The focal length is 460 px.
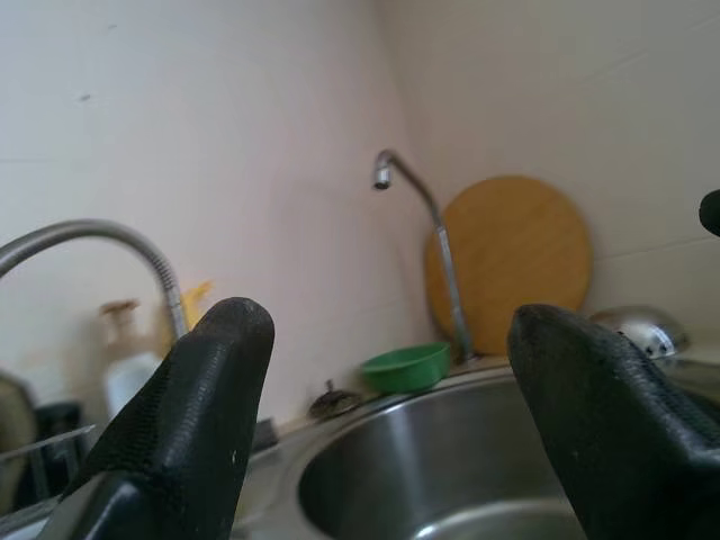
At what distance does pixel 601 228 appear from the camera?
69.1 centimetres

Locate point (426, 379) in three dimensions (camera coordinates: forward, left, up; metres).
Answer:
(0.637, -0.089, -0.154)

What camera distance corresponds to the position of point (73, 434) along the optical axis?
0.406 metres

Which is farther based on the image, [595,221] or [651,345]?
[595,221]

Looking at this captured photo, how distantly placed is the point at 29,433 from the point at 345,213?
527mm

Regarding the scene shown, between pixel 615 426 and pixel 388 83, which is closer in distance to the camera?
pixel 615 426

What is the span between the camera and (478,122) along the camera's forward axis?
823mm

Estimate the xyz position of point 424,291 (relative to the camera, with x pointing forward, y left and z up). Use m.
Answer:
(0.857, -0.115, -0.043)

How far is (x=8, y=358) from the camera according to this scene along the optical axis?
43.6 centimetres

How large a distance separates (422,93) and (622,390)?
35.47 inches

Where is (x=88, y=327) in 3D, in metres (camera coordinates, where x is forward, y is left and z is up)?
(0.481, 0.290, -0.062)

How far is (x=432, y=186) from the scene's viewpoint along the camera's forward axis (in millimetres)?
890

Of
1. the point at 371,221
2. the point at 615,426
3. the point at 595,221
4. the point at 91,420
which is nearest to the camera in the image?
the point at 615,426

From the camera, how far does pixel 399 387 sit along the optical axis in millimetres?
635

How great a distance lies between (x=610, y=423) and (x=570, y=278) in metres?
0.671

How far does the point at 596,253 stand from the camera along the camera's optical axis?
0.690 m

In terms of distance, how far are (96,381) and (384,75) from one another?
734 mm

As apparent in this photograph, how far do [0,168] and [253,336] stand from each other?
1.713 ft

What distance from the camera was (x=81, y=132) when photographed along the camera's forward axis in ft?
1.702

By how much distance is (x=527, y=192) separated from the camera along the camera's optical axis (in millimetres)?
767

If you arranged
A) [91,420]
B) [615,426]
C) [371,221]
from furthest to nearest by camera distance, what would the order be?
1. [371,221]
2. [91,420]
3. [615,426]

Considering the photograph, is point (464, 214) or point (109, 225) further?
point (464, 214)

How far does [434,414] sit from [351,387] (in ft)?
0.502
